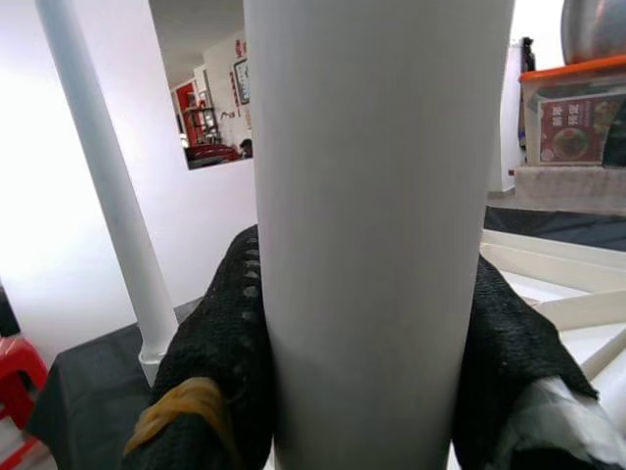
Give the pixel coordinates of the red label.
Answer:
(571, 128)

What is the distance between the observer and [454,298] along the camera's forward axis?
0.055 m

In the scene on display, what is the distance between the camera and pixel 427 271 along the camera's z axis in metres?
0.053

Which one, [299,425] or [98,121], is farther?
[98,121]

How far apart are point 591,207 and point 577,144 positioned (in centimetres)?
16.1

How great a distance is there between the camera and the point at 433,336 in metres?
0.055

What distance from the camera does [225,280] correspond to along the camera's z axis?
0.066 meters

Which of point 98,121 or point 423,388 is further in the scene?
point 98,121

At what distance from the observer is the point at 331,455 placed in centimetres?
6.0

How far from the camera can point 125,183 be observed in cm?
37.9

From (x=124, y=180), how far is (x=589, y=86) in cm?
105.9

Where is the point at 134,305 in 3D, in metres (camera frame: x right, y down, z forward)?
(-0.177, 0.072, 0.395)

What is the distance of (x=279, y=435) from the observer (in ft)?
0.209

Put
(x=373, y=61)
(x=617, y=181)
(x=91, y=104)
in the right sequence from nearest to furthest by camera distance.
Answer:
(x=373, y=61)
(x=91, y=104)
(x=617, y=181)

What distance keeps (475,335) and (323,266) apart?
27 mm

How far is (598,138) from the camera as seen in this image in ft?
3.077

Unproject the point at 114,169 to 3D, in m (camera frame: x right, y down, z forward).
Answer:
(-0.184, -0.059, 0.370)
